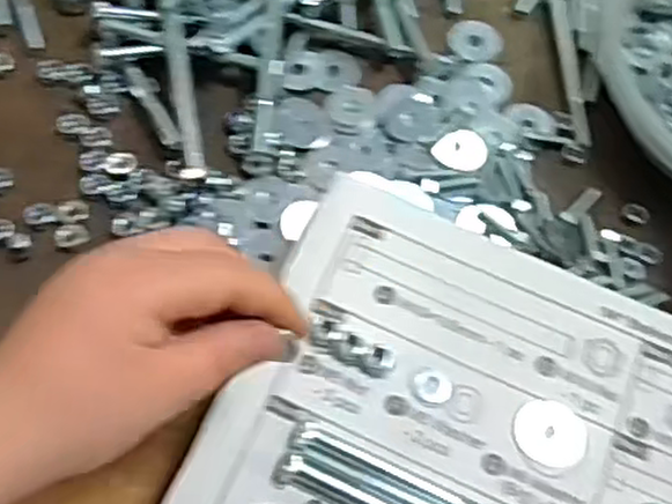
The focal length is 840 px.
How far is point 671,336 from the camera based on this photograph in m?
0.395

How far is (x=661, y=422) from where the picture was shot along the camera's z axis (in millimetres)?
382

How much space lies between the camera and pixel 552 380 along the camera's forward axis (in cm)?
38.5

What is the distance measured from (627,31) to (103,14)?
28.2 centimetres

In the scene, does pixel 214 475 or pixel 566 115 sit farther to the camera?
pixel 566 115

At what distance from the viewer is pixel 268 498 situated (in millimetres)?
354

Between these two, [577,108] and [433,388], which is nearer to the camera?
[433,388]

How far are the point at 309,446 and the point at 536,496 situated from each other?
0.326 ft

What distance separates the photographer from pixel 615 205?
449 millimetres

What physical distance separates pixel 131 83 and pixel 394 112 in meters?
0.144

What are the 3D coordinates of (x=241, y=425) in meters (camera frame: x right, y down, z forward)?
(-0.041, 0.075, 0.362)

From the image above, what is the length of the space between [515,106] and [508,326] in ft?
0.459

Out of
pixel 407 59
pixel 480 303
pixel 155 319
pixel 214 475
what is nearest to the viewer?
pixel 155 319

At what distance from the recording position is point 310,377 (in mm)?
374

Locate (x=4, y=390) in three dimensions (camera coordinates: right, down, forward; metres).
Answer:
(-0.102, 0.042, 0.254)

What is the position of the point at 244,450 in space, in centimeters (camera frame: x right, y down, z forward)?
(-3.9, 8.5, 35.9)

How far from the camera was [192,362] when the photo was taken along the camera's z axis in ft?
0.887

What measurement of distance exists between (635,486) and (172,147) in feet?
0.882

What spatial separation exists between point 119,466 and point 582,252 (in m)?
0.250

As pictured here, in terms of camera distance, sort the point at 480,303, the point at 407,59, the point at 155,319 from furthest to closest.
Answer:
the point at 407,59
the point at 480,303
the point at 155,319

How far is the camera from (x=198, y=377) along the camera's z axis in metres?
0.272

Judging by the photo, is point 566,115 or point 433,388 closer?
point 433,388

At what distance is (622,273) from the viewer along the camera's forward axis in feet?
1.426
